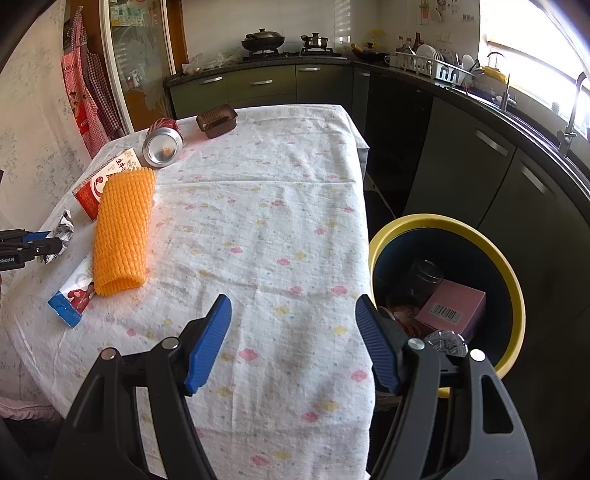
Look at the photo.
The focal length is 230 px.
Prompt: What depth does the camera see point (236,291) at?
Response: approximately 159 mm

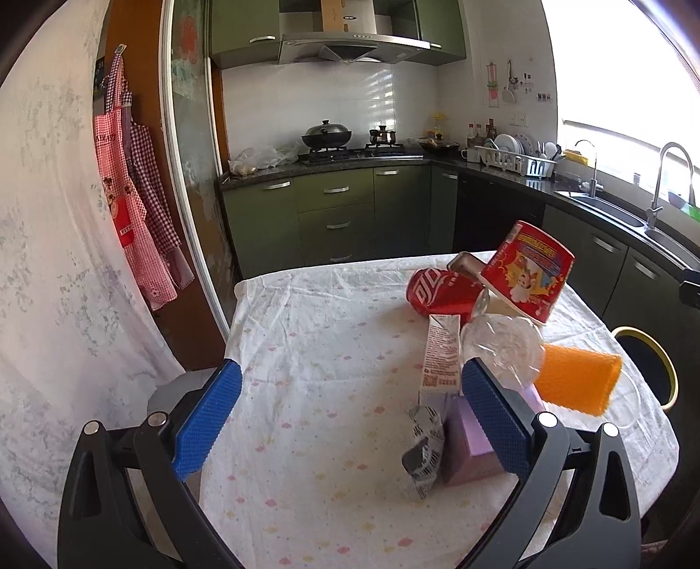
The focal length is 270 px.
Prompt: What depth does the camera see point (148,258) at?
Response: approximately 757 mm

